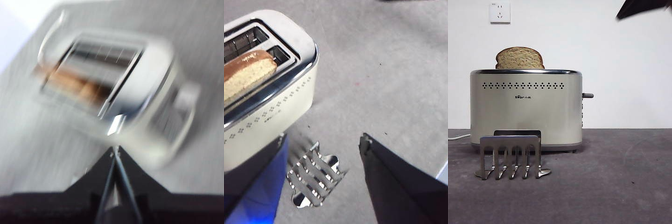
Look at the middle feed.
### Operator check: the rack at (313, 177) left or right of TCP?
left

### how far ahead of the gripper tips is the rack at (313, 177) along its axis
11.0 inches

